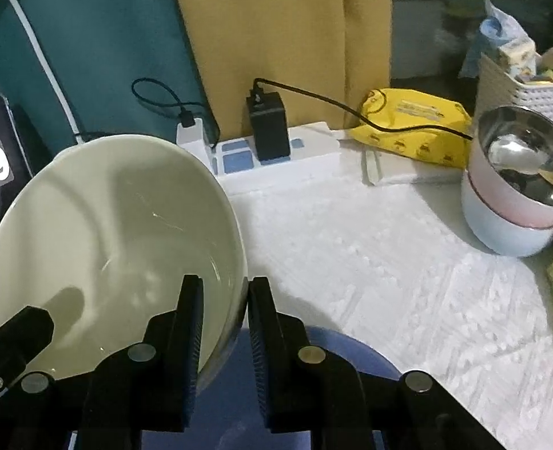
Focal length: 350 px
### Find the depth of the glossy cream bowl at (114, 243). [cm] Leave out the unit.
17.1

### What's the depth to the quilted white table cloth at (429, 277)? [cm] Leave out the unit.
30.0

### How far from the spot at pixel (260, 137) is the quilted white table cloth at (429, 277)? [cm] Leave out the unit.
22.3

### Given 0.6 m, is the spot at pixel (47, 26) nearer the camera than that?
Yes.

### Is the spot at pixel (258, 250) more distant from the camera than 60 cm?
No.

